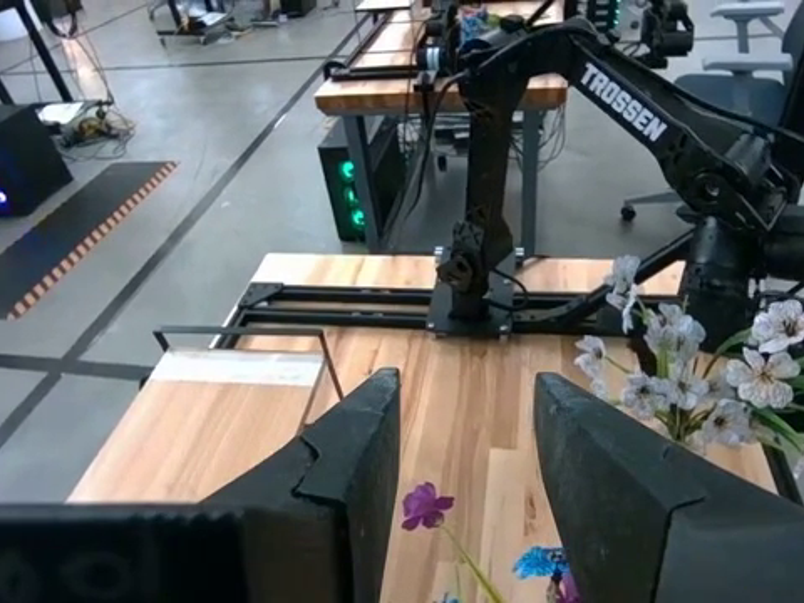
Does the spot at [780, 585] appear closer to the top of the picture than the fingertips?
no

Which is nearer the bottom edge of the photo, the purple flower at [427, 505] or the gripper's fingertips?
the purple flower at [427, 505]

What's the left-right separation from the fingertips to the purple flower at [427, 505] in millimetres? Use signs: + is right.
-9

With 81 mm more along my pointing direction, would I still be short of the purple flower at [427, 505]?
yes

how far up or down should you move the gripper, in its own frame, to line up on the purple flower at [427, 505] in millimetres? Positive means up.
-187

